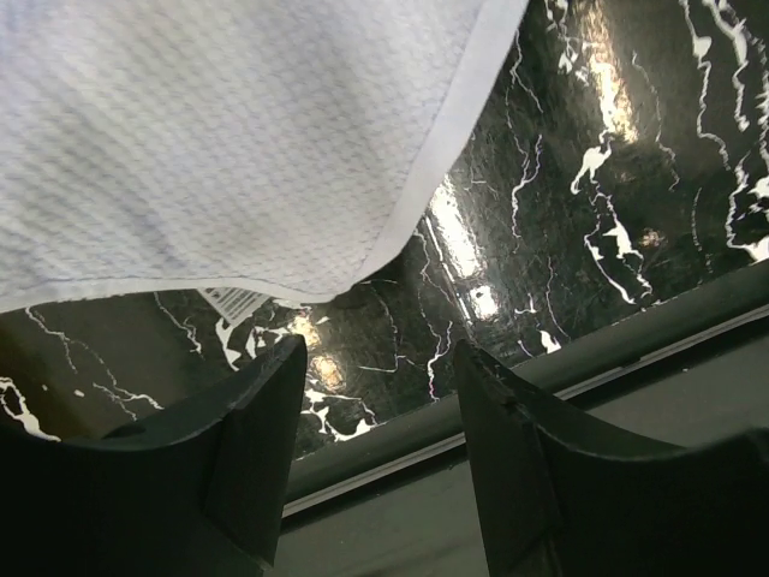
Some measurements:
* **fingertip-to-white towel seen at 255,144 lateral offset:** left by 0.04 m
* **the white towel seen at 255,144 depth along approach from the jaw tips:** 0.05 m
